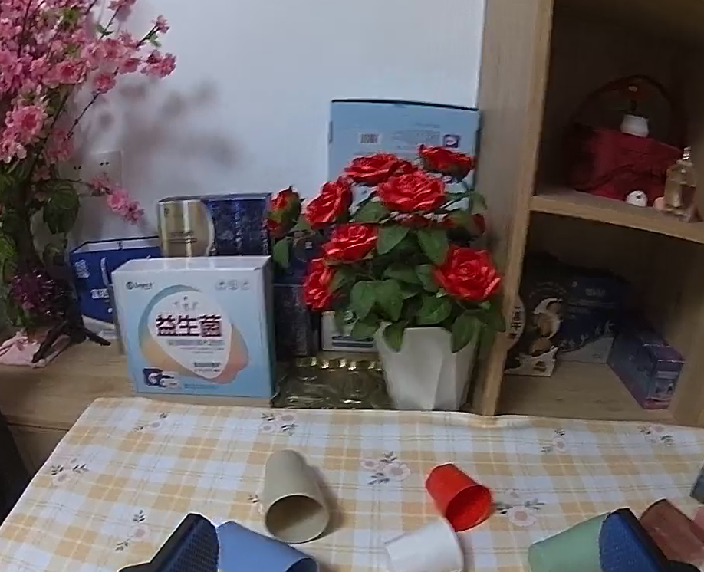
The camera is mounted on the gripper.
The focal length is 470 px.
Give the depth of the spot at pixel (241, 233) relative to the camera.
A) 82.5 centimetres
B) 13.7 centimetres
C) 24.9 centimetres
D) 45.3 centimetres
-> A
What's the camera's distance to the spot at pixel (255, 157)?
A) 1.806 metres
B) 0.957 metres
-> B
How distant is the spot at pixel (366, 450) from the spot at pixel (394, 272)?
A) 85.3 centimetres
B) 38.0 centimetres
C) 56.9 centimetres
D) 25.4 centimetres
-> D
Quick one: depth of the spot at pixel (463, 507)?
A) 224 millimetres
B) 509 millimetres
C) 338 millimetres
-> B
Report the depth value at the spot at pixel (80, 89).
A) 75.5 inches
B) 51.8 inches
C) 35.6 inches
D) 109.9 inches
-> C
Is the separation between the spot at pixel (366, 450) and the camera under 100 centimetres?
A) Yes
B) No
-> A
